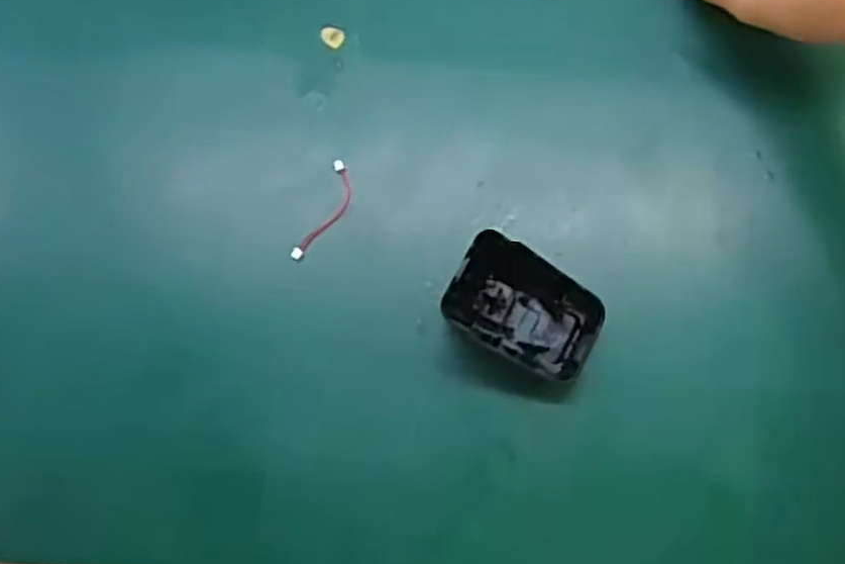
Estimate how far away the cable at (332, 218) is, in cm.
37.6
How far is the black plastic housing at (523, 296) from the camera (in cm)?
33.8
